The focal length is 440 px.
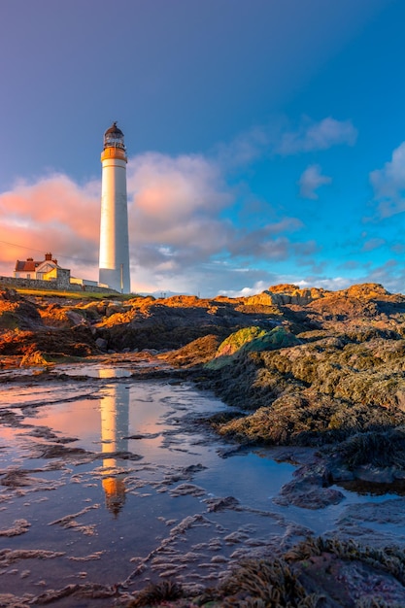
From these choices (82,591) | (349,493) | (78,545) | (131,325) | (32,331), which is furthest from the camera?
(131,325)

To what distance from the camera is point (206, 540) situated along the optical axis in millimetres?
3334

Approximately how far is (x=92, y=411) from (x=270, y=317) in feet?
90.3

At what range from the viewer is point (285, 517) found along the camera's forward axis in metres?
3.74

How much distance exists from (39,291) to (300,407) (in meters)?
39.7

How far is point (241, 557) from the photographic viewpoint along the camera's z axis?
3.06 meters

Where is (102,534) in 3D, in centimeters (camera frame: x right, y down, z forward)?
(-78, 179, 341)

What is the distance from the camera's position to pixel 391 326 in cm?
1661

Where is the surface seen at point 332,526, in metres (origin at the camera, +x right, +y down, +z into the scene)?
(1.05, 1.80, 3.55)

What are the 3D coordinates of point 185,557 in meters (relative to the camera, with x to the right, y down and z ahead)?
(-0.12, 1.78, 3.08)

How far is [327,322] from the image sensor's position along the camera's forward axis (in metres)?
32.8

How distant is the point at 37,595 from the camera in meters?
2.66

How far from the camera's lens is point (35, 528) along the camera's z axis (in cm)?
354

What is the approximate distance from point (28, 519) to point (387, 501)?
3228 mm

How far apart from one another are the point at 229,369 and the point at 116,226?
3745 cm

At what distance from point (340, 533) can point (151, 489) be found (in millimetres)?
1835

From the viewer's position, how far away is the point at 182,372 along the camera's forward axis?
1341 centimetres

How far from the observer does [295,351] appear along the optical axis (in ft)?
32.7

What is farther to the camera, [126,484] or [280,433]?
[280,433]

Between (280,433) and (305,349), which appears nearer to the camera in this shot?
(280,433)

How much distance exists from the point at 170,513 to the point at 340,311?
38.1 metres

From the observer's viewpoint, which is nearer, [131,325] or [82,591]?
[82,591]

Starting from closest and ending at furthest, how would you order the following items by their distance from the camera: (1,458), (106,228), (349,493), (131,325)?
1. (349,493)
2. (1,458)
3. (131,325)
4. (106,228)
